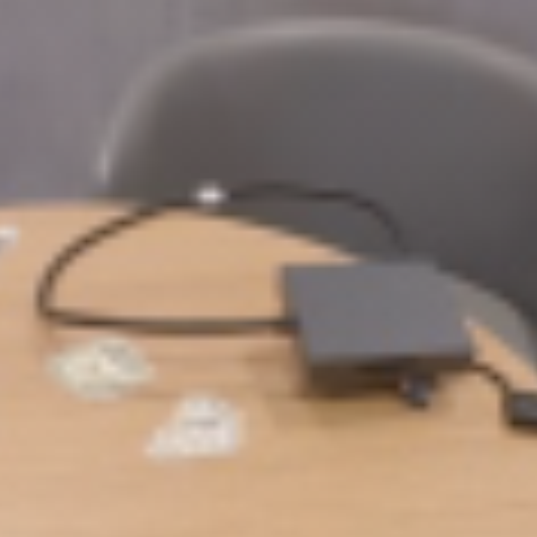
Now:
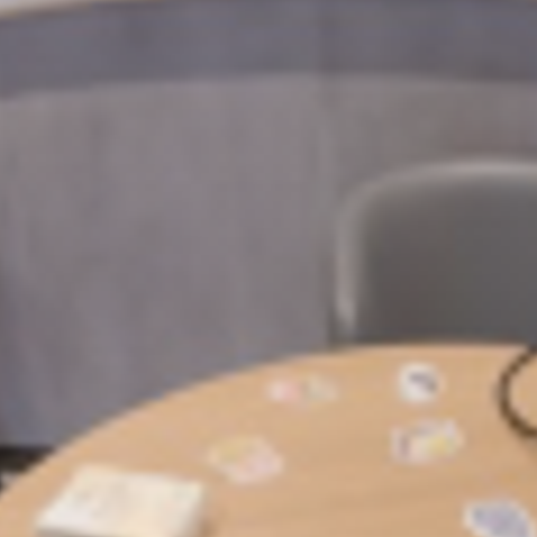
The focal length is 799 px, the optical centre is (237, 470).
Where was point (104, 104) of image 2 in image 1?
out of view
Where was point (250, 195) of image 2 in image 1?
[110, 54]
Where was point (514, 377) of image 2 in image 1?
[96, 242]
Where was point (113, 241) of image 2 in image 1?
out of view
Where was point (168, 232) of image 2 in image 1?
[31, 90]
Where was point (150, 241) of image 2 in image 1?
[14, 99]
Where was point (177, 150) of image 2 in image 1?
[40, 8]
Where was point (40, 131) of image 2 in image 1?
out of view
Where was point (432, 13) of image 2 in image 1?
out of view
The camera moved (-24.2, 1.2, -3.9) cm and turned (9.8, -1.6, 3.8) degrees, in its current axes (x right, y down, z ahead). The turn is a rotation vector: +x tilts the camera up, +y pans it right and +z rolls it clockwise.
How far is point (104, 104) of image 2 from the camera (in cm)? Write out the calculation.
Same point in image 1: out of view, so can't triangulate
Estimated depth ≈ 131.4 cm
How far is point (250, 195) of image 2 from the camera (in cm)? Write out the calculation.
Same point in image 1: (110, 54)
Lens distortion: too large to triangulate
Estimated depth ≈ 136.3 cm
